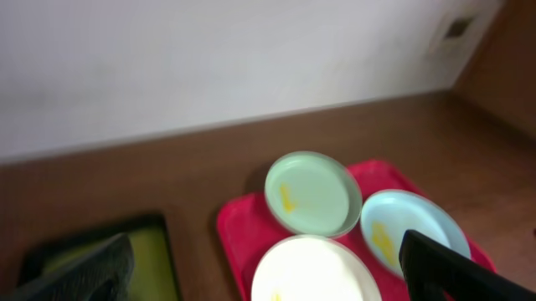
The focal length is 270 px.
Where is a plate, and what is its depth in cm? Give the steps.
Pixel: (310, 270)
Edge pixels: (257, 267), (366, 267)
Apparent size = 366 - 257 = 109 px
Actual size: about 17.4 cm
Distance = focal length * actual size / apparent size = 270 * 17.4 / 109 = 43.1 cm
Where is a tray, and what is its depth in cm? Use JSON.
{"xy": [249, 230], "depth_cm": 47.3}
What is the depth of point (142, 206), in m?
0.488
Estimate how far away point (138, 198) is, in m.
0.499
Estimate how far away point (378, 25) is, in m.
0.692
